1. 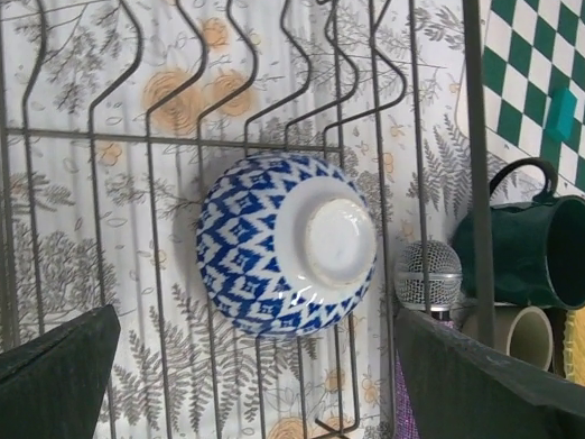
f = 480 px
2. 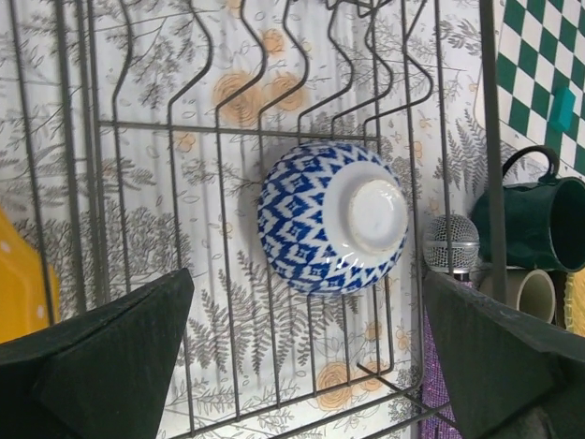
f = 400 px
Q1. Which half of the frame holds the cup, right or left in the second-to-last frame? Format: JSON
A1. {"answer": "right"}

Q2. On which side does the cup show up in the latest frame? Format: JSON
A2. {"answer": "right"}

